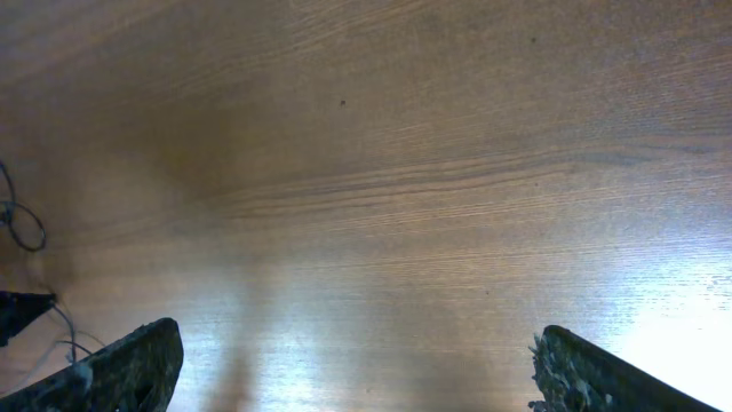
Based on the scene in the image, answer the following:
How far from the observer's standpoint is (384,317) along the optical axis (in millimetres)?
427

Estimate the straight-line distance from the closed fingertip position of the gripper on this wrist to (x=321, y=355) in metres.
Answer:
0.41

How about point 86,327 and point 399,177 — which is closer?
point 399,177

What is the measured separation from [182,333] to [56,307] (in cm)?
28.3

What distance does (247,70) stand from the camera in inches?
16.58

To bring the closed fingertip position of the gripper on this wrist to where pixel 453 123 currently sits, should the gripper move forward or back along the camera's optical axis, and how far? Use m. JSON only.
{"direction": "forward", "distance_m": 0.263}

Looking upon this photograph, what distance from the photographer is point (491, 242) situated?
0.37 meters

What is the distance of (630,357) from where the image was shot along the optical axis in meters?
0.35

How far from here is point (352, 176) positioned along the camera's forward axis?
1.327 ft

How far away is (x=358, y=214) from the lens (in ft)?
1.35

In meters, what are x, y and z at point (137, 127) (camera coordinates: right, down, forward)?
(-0.301, -0.104, 0.494)

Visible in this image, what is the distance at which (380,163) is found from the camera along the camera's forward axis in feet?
1.28

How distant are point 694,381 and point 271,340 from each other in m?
0.45

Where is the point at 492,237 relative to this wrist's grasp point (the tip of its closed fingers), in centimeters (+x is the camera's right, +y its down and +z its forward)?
(12.9, -0.3, 27.3)

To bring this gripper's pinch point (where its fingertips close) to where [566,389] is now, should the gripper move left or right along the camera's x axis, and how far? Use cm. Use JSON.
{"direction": "right", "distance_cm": 4.6}

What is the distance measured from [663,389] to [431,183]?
0.32 metres

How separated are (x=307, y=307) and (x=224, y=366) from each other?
182 mm

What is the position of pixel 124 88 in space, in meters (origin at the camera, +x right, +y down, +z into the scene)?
(-0.317, -0.155, 0.489)

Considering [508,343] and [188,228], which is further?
[188,228]

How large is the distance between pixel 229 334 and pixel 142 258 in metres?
0.17

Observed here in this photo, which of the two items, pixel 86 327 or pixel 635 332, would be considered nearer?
pixel 635 332

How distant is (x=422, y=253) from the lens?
1.300ft

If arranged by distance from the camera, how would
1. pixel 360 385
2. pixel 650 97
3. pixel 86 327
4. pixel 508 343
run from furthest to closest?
1. pixel 86 327
2. pixel 360 385
3. pixel 508 343
4. pixel 650 97

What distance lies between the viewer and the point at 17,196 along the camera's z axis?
61.3 centimetres

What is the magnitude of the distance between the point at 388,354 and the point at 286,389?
16.7cm

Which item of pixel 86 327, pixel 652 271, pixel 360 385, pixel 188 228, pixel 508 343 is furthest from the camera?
pixel 86 327

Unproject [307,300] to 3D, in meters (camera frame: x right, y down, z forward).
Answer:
(-0.069, 0.117, 0.459)
